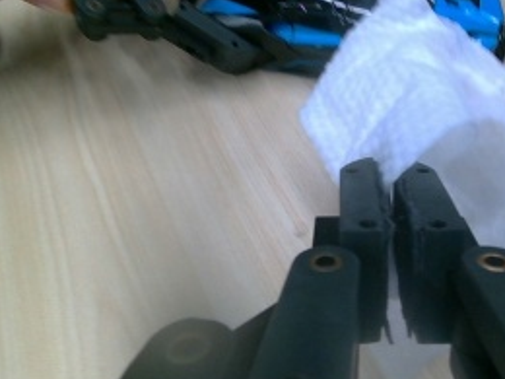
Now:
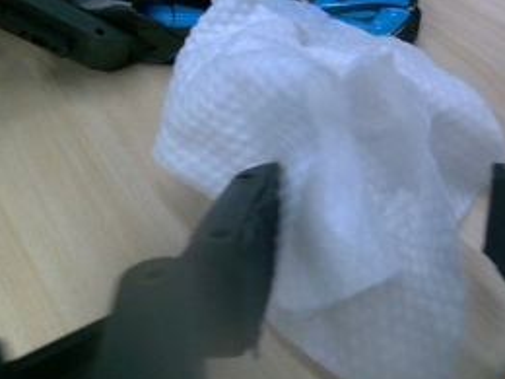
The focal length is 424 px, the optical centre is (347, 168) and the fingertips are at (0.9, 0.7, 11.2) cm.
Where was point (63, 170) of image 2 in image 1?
[197, 152]
